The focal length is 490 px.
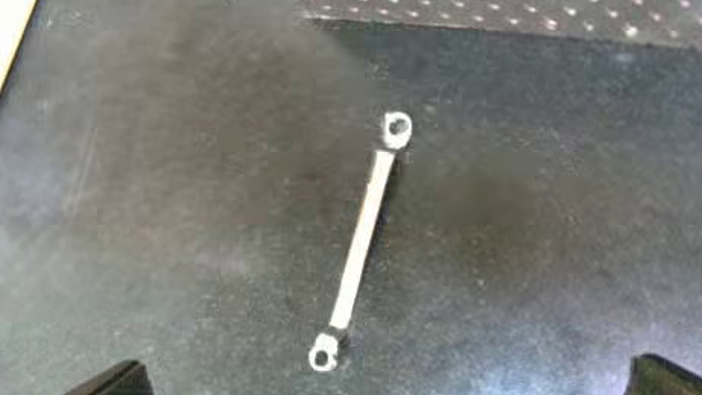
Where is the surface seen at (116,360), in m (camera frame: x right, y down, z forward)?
(-0.195, 0.137, 0.418)

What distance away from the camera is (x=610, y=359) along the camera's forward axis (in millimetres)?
289

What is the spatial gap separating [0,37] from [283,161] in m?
0.418

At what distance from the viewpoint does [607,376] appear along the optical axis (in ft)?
0.942

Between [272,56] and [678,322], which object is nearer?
[678,322]

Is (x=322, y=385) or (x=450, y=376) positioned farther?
(x=322, y=385)

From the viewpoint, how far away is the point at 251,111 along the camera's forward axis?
448mm

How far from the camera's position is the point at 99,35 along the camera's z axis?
557 mm

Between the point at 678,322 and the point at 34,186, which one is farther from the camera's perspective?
the point at 34,186

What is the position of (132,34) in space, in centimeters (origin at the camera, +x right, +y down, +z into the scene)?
(-23.0, -17.3, 53.7)

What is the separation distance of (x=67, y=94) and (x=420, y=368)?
1.539 ft

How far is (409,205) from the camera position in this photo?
0.367 m

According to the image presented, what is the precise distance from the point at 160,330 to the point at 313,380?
0.475ft

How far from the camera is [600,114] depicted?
0.335 metres

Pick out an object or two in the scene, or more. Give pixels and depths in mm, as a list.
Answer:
- silver wrench (360,243): 369 mm

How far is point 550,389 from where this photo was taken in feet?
0.970

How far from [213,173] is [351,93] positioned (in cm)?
14.1

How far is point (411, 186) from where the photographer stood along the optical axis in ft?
1.217
